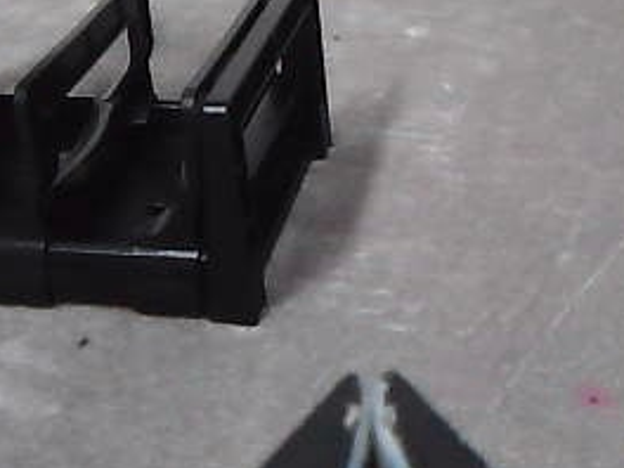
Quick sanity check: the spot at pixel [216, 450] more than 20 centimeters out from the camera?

Yes

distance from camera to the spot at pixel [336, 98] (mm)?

474 millimeters

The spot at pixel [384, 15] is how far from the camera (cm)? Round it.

55 centimeters

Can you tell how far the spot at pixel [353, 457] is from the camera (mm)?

106 millimeters

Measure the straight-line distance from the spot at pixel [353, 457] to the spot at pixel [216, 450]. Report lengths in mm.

202 millimeters

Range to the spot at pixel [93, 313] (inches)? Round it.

14 inches

